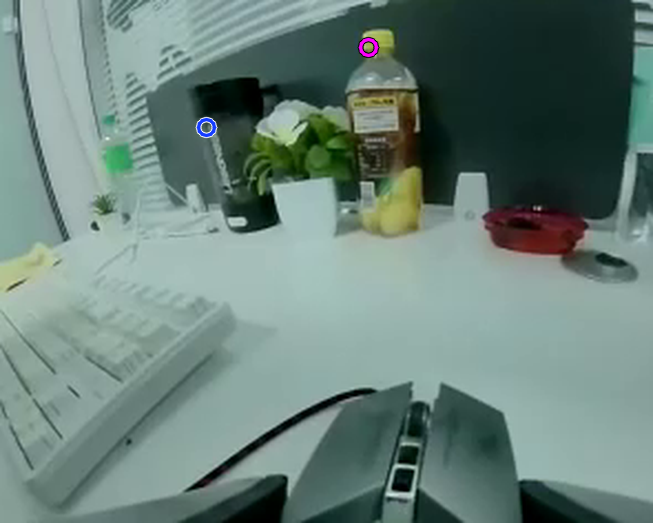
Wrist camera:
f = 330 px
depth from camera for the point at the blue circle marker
I'd estimate 16.1 in.

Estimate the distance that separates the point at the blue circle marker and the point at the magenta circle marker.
Estimated: 8.5 in.

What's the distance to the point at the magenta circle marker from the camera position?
It's about 11.9 in away.

